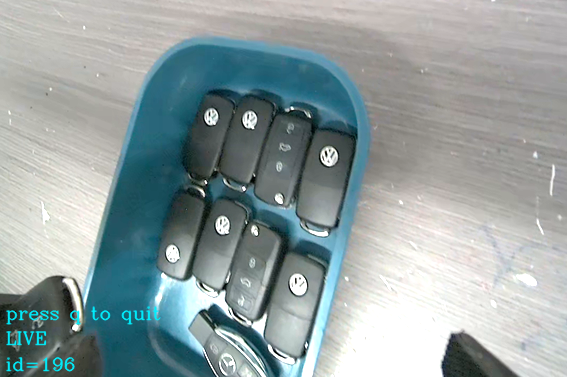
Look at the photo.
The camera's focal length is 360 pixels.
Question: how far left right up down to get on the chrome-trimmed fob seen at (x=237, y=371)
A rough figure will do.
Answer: 3 centimetres left and 16 centimetres down to line up with the chrome-trimmed fob seen at (x=237, y=371).

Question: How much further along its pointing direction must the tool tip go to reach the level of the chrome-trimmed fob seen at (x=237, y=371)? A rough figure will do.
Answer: Approximately 10 centimetres.

